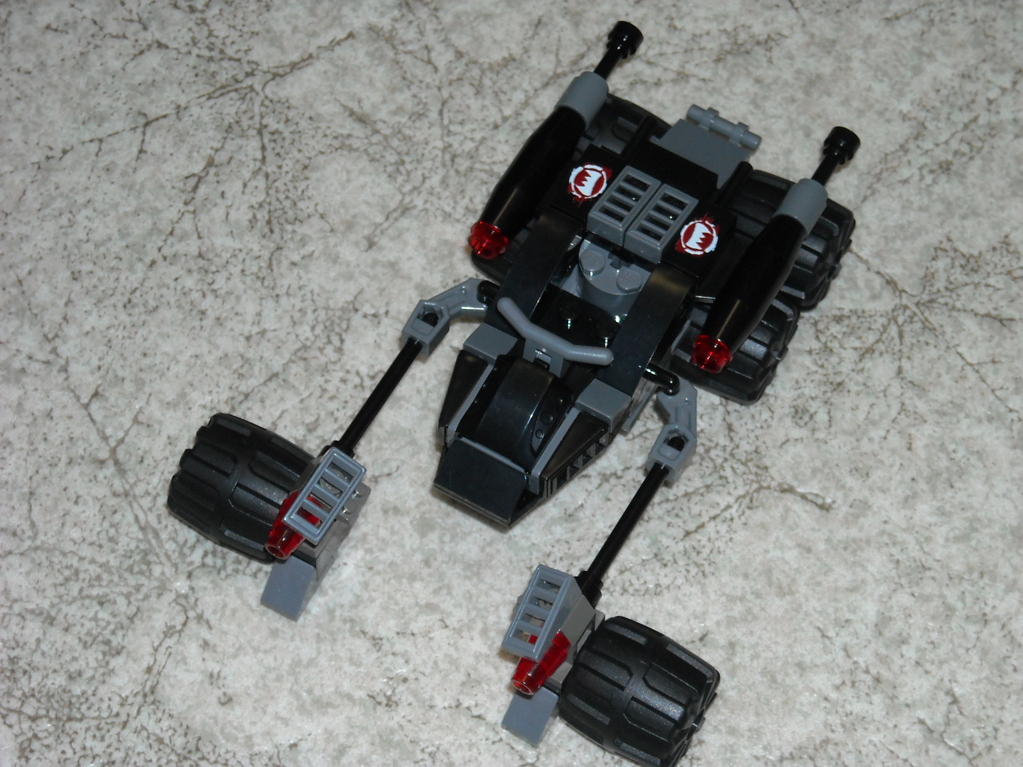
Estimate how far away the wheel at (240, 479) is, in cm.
59.6
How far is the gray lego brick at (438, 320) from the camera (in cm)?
59.9
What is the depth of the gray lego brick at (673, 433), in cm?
59.1
